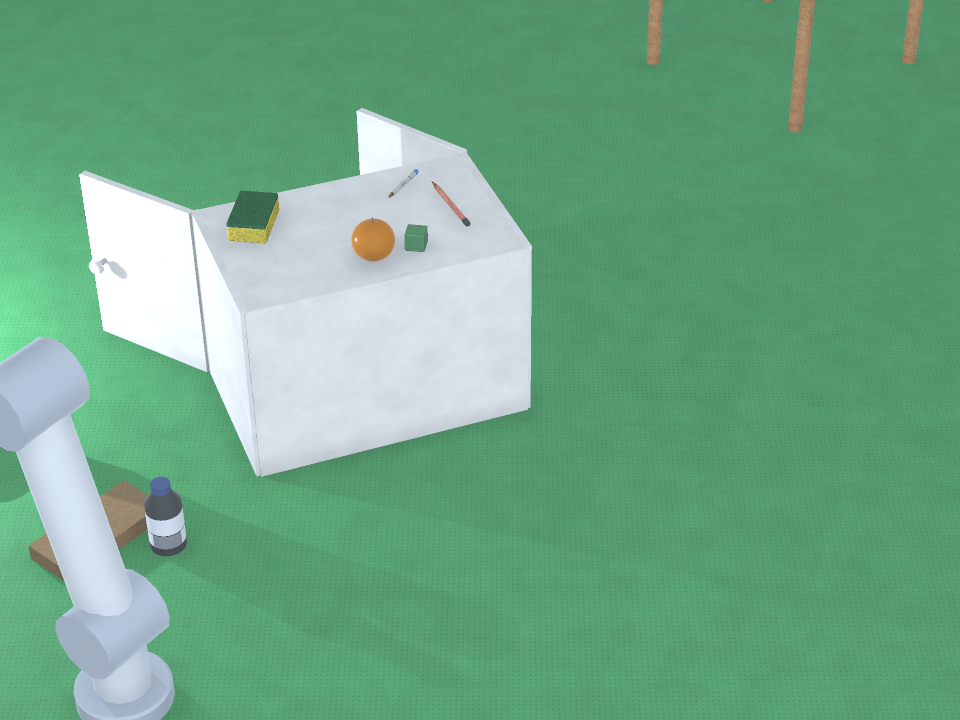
depth at the cube near (416, 238) = 3.21 meters
distance from the pencil near (451, 205) to the cube near (416, 238) = 0.13 meters
estimated depth of the pencil near (451, 205) = 3.32 meters
the bottle near (165, 519) camera distance = 3.12 meters
straight-line distance the sponge near (252, 217) to the bottle near (165, 519) = 0.50 meters
